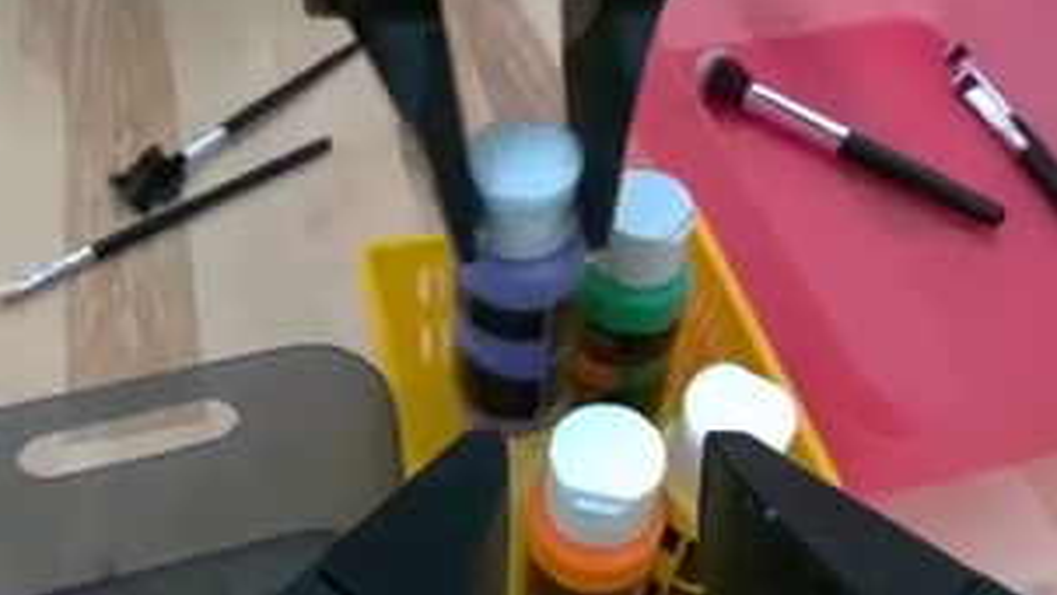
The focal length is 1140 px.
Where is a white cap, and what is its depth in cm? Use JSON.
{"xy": [607, 446], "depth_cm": 26.2}
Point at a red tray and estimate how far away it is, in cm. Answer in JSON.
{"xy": [971, 348], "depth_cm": 41.8}
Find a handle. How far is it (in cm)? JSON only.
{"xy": [901, 169], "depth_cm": 46.4}
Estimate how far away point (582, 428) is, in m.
0.266
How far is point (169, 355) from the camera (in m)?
0.401
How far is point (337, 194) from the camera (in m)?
0.456
